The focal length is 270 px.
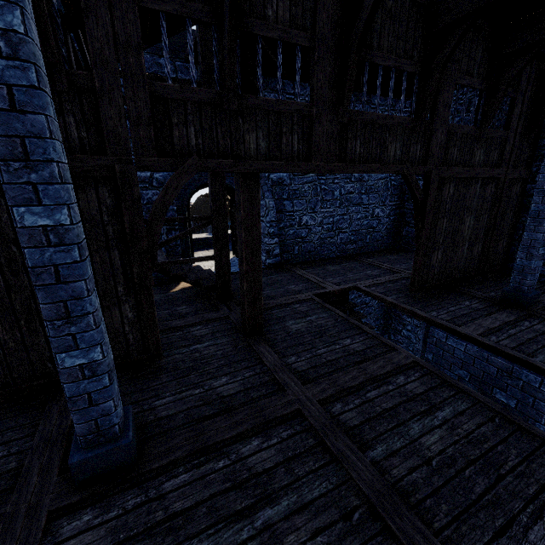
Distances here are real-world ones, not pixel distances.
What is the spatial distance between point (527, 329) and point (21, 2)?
8.19m

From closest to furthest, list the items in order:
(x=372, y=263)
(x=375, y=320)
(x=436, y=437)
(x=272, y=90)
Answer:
1. (x=436, y=437)
2. (x=272, y=90)
3. (x=372, y=263)
4. (x=375, y=320)

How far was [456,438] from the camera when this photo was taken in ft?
10.3

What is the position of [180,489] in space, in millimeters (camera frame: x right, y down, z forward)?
(-900, 2111, 2654)

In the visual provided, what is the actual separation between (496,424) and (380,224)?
941 cm

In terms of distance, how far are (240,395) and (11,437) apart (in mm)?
2719

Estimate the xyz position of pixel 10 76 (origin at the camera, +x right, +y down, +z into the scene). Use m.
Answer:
(-1.70, -1.28, 1.77)

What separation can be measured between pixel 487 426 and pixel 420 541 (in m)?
1.80

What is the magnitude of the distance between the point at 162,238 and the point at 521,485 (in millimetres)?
8301

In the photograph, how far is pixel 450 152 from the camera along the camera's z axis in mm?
6242

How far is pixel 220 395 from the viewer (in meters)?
3.84

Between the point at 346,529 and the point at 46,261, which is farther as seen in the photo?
the point at 346,529

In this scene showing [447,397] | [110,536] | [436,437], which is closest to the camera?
[110,536]

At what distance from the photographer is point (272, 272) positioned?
9.22m

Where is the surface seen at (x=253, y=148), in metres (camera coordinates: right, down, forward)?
(-0.30, -1.92, 4.21)

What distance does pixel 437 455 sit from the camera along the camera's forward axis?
2967 millimetres

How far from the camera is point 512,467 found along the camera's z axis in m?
2.83

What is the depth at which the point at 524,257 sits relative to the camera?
618 centimetres

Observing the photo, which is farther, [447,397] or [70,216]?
[447,397]

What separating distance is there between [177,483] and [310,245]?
28.3ft

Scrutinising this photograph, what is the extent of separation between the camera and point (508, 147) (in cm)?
711

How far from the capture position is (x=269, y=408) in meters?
3.57

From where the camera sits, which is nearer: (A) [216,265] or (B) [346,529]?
(B) [346,529]
